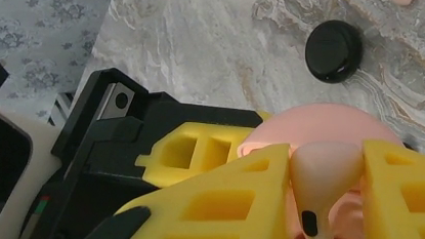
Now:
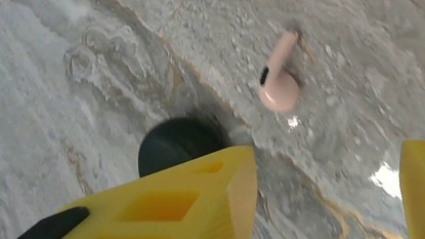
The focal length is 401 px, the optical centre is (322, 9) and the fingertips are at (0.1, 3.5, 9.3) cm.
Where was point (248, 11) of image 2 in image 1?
out of view
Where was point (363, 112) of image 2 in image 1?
out of view
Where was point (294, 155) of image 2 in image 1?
[406, 36]
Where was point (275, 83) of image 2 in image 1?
out of view
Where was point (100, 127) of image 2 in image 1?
[270, 46]
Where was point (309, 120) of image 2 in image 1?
[418, 14]
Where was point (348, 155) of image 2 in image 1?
out of view
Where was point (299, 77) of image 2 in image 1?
out of view
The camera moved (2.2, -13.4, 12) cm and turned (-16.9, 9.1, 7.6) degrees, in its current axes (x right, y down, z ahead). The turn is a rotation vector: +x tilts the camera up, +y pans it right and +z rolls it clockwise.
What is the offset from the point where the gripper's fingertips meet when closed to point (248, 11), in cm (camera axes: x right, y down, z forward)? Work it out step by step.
In image 1: out of view, so can't triangulate
Depth by eye: about 17.3 cm
Right of the camera = (x - centre x) * depth / focal length = (248 - 322) * 17.3 / 401 = -3.2 cm
Down from the camera = (y - centre y) * depth / focal length = (11 - 9) * 17.3 / 401 = 0.1 cm
From the fingertips = (right, down, depth) - fingertips = (-3.2, 0.1, 17.3) - (0.1, 3.5, 9.3) = (-3.3, -3.4, 8.0) cm
Between the fingers? no
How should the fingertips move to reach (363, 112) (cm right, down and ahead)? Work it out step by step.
In image 1: out of view, so can't triangulate
Depth by eye: about 15.2 cm
Right of the camera = (x - centre x) * depth / focal length = (363 - 322) * 15.2 / 401 = 1.6 cm
Down from the camera = (y - centre y) * depth / focal length = (112 - 9) * 15.2 / 401 = 3.9 cm
From the fingertips = (right, down, depth) - fingertips = (1.6, 3.9, 15.2) - (0.1, 3.5, 9.3) = (1.5, 0.4, 5.9) cm
Between the fingers? no
